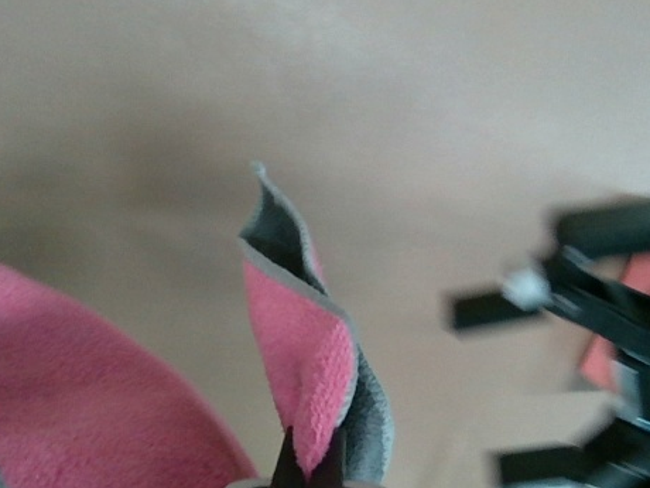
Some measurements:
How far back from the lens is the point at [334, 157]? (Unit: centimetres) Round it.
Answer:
50 centimetres.
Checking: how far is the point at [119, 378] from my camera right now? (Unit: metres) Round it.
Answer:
0.18 metres.
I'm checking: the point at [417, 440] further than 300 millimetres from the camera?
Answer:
Yep.
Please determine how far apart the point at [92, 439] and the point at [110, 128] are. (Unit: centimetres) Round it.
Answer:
29 centimetres.
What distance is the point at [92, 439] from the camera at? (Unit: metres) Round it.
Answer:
0.16 metres.
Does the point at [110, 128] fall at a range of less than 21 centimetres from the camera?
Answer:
Nope.
